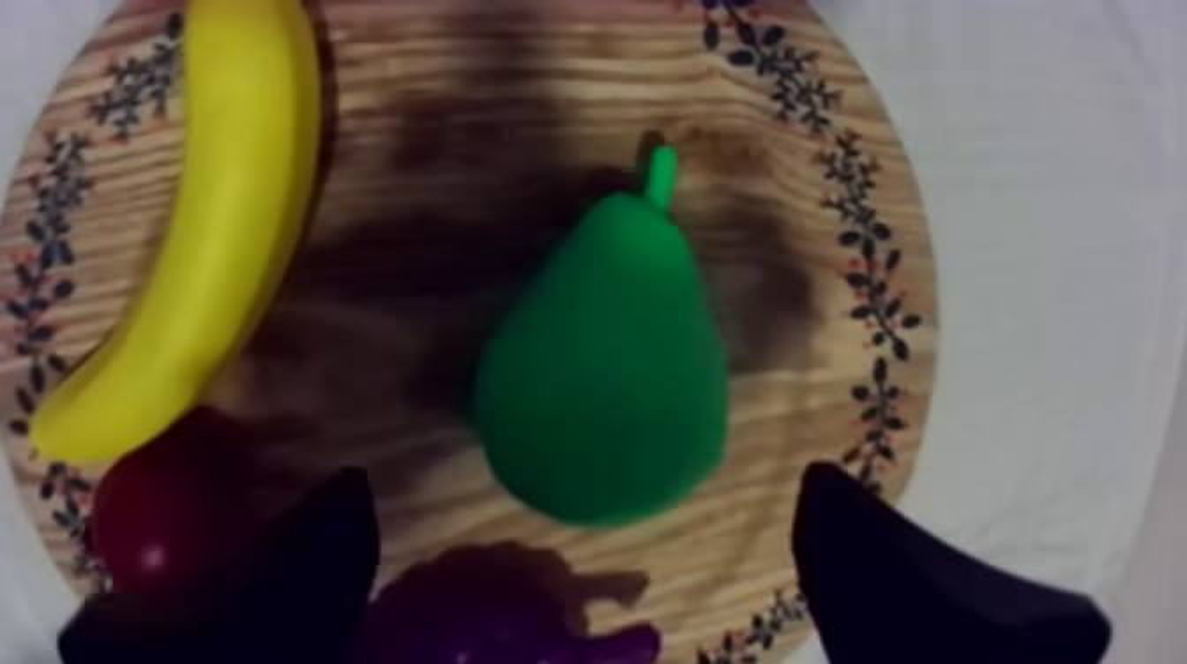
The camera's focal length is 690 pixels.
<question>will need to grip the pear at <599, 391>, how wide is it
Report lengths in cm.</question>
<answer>5.9cm</answer>
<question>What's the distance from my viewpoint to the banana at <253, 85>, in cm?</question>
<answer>13.1cm</answer>
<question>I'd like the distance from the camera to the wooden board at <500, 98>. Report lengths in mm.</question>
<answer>175mm</answer>
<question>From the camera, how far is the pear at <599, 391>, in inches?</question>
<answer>6.1in</answer>
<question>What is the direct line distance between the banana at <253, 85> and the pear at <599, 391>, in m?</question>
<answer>0.106m</answer>
